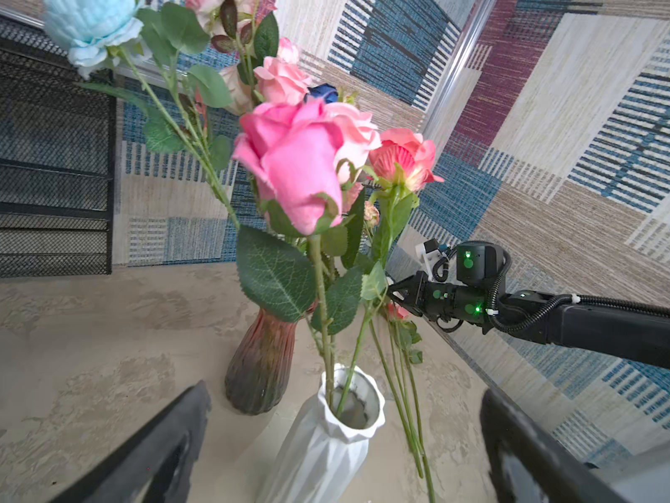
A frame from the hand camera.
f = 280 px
[request] If the camera fired its flash, would the white faceted vase catch more of that light than the rose at (289, 143)? Return JSON.
[reply] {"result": "no"}
[request] If the camera's view of one object were obstructed by the other after lining them up, which would be doing the obstructing, the white faceted vase or the rose at (289, 143)? Return JSON.
[reply] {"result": "the rose"}
